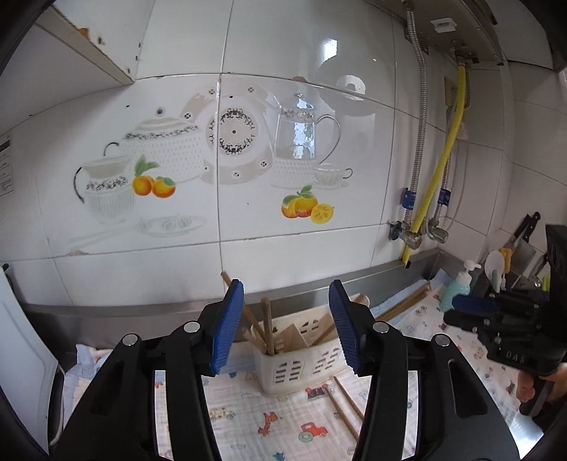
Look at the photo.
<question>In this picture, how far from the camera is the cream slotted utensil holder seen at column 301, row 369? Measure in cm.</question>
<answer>26.8</answer>
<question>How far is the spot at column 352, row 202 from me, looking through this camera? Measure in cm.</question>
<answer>39.4</answer>
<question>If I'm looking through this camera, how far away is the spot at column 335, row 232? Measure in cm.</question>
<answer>40.5</answer>
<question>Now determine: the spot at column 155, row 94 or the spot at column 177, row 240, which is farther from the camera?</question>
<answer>spot at column 177, row 240</answer>
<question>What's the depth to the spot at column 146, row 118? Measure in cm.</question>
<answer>21.8</answer>
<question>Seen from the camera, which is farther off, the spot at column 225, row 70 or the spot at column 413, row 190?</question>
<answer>spot at column 413, row 190</answer>
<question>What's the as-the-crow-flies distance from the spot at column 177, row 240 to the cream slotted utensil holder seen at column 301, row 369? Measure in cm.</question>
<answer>26.4</answer>
